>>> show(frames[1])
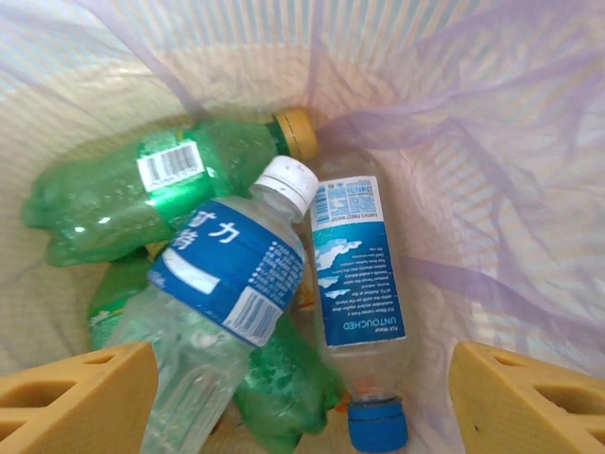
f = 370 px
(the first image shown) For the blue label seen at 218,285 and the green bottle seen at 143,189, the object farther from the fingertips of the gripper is the green bottle.
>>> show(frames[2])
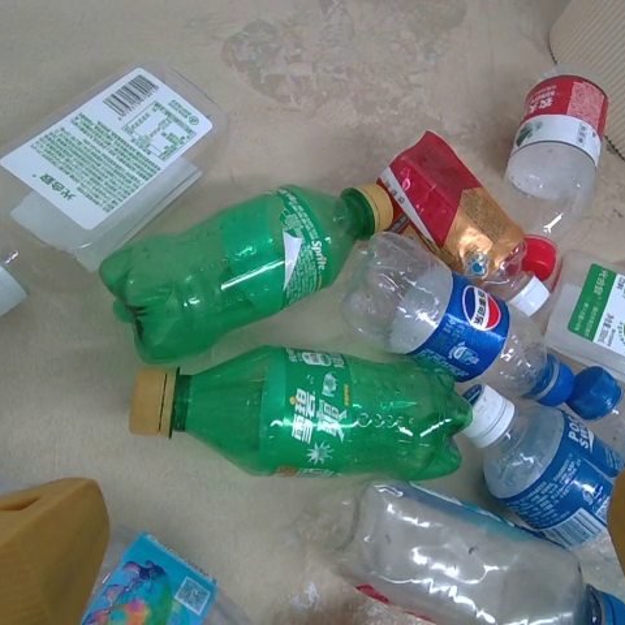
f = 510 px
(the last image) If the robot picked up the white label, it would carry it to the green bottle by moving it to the right in the frame.
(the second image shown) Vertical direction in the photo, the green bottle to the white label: up.
